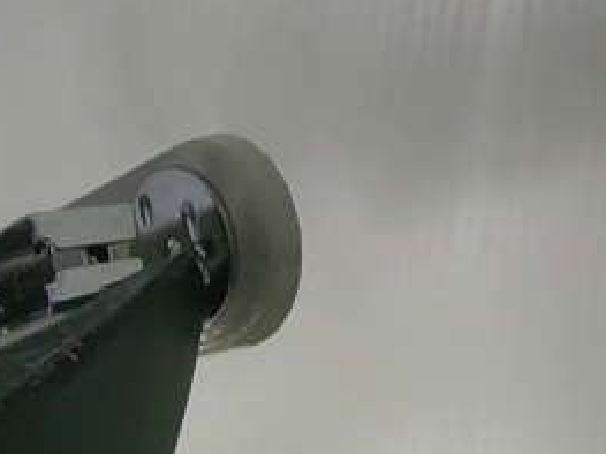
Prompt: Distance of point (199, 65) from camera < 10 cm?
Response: no

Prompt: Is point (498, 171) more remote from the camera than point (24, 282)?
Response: yes

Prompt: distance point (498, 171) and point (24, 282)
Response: 13.5 cm

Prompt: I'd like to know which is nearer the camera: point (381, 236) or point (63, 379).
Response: point (63, 379)

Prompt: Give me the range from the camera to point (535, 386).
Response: 25.9 cm

